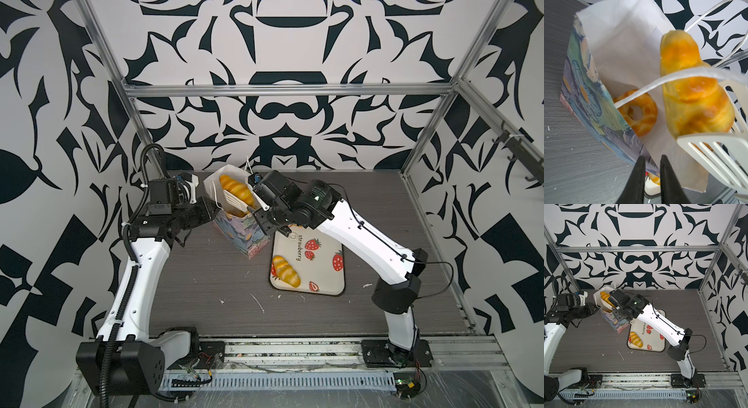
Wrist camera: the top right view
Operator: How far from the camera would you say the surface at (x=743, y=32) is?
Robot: Approximately 56.1 centimetres.
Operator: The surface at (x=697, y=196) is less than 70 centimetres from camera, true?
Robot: Yep.
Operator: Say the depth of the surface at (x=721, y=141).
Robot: Approximately 9.0 centimetres.
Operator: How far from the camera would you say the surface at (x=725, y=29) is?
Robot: Approximately 54.6 centimetres.
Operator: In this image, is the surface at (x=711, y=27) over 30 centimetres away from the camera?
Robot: Yep.
